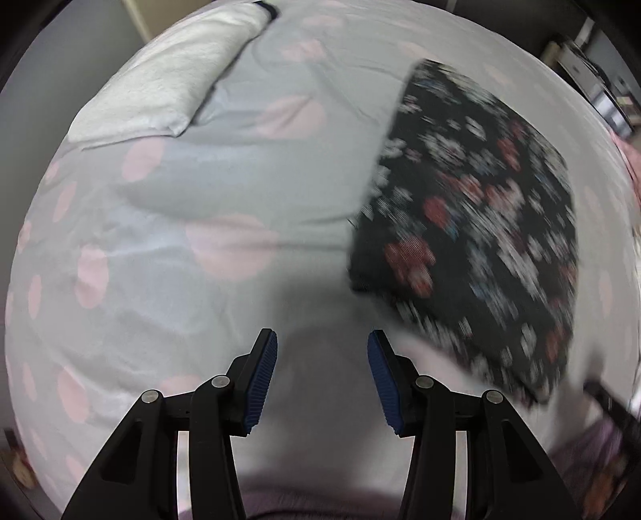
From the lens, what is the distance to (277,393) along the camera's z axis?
0.589 ft

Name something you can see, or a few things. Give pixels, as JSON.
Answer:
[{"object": "folded white garment", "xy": [172, 80]}, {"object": "dark floral garment", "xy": [473, 224]}]

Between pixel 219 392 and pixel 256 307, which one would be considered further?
pixel 256 307

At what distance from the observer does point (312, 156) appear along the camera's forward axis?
220 mm

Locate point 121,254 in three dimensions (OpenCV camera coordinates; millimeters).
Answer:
(-217, -18, 204)

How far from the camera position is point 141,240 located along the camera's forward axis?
0.679 feet

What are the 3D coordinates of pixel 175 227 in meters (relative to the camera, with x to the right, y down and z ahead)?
(-0.143, -0.043, 0.210)

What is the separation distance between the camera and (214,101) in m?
0.235

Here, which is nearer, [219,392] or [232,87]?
[219,392]

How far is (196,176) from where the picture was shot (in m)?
0.221

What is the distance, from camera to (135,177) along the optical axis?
8.92 inches

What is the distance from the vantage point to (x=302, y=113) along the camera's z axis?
0.228 meters

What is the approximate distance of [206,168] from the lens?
22.2 cm

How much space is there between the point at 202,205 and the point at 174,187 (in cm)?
5.0

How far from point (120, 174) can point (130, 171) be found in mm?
19

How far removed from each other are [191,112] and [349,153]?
0.652 feet

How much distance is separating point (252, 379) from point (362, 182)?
18.8 cm
